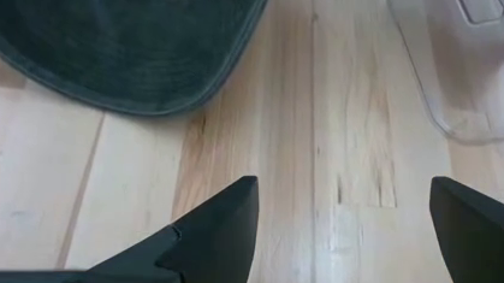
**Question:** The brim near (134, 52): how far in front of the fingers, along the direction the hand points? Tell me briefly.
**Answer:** To be level with the brim near (134, 52), the gripper must still advance 125 mm.

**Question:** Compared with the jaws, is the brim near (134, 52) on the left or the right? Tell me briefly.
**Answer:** Relative to the end effector, the brim near (134, 52) falls on the left.

